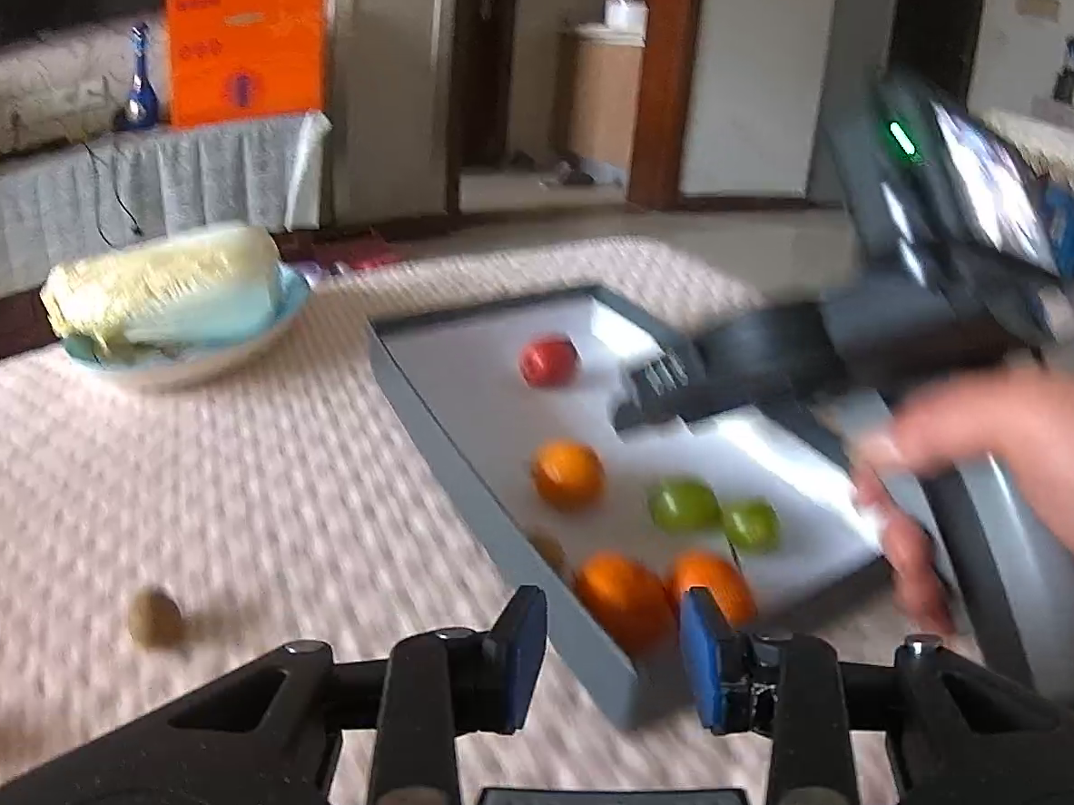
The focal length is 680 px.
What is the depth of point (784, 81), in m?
2.745
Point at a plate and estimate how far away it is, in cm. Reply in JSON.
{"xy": [154, 368], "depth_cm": 36.8}
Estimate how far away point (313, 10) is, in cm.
128.5
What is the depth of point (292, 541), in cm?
29.3
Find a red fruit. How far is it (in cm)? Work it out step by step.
Pixel: (548, 360)
Edge pixels: (519, 362), (578, 362)
Size in the image = 578 - 519 = 59 px
Actual size ≈ 3.7 cm
Distance from the camera = focal length * actual size / size in the image = 680 * 3.7 / 59 = 42.6 cm
